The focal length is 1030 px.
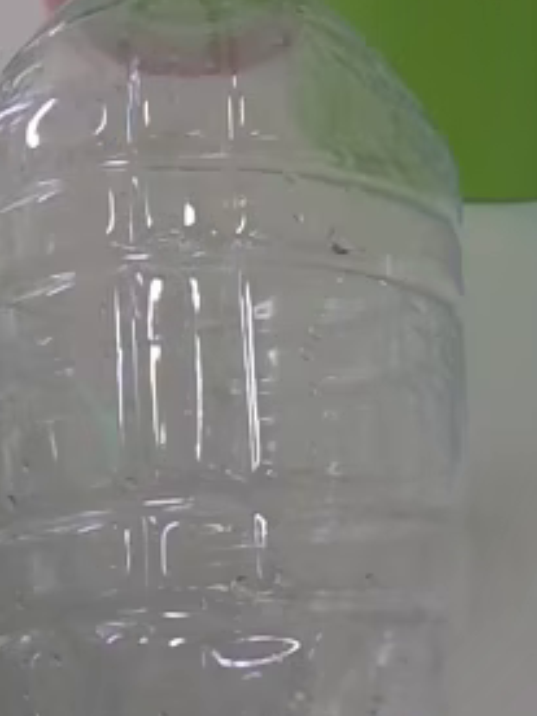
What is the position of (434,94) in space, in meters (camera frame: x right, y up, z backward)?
(0.056, 0.089, -0.362)

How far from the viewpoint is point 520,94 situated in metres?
0.356

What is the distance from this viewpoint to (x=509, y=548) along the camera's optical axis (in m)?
0.278

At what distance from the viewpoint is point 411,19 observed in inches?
13.66

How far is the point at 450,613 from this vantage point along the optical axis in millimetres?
264

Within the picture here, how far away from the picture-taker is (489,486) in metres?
0.294

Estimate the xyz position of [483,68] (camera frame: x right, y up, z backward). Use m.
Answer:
(0.071, 0.095, -0.351)

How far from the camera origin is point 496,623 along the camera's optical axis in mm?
261

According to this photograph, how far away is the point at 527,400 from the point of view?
0.317 metres

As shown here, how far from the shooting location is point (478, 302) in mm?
350

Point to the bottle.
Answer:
[208, 411]
